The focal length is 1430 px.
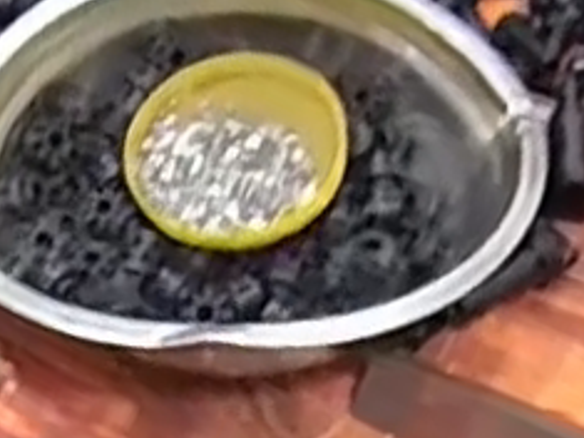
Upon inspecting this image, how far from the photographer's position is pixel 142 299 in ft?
1.717

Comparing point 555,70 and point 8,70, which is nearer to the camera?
point 8,70

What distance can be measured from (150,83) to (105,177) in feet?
0.149

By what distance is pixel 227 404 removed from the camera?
52.2 cm

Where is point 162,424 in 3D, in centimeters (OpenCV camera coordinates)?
(-4.7, 7.4, 51.5)

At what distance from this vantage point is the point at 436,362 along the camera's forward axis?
534 millimetres

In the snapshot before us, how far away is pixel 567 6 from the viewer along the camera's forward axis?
2.120 ft

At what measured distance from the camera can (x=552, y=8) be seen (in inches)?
25.46

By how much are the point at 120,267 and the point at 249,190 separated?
0.189 ft

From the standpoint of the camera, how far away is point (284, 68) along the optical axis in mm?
569

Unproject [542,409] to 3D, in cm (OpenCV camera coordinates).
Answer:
(9.1, 6.9, 52.5)

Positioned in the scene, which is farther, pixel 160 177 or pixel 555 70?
pixel 555 70

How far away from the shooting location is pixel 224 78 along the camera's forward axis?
57.1 cm

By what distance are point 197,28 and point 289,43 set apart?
41 millimetres

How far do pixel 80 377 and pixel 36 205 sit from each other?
0.232 ft

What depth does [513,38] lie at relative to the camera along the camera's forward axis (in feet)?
2.065

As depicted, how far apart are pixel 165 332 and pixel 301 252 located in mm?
98

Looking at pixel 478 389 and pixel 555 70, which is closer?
pixel 478 389

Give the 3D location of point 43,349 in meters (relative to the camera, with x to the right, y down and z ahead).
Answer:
(-0.093, 0.049, 0.531)

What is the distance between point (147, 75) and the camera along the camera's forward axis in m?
0.581

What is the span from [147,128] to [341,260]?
0.306 ft
